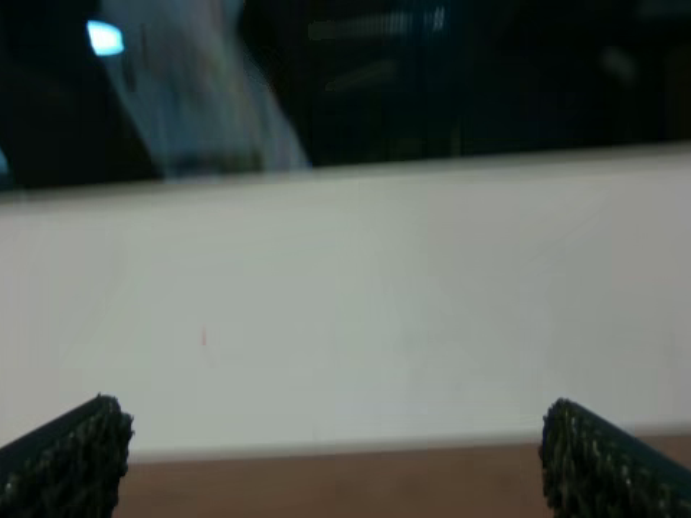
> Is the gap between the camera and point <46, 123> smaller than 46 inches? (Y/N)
Y
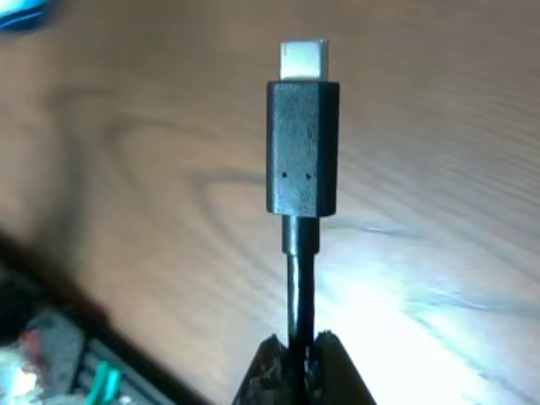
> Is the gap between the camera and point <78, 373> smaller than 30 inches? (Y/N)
Y
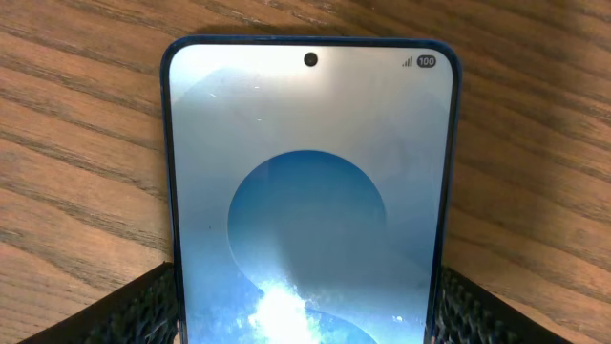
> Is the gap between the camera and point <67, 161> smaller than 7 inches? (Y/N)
Y
